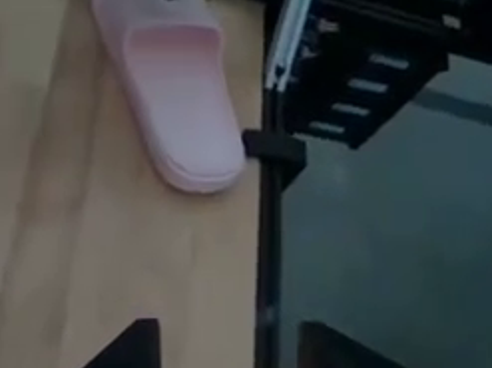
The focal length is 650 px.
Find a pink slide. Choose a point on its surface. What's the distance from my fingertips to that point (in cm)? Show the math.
Where the fingertips would meet: pixel (231, 358), depth: about 11.0 cm
Pink slide: pixel (160, 32), depth: about 55.7 cm
Ahead = object depth - fingertip depth = 55.7 - 11.0 = 44.7 cm
Right of the fingertips: about -2.0 cm
Down from the fingertips: about -20.3 cm
Straight-line distance = sqrt(ahead^2 + right^2 + down^2) = sqrt(44.7^2 + (-2.0)^2 + (-20.3)^2) = 49.1 cm
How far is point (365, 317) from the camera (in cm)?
156.8
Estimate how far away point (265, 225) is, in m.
0.565
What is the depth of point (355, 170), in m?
1.737
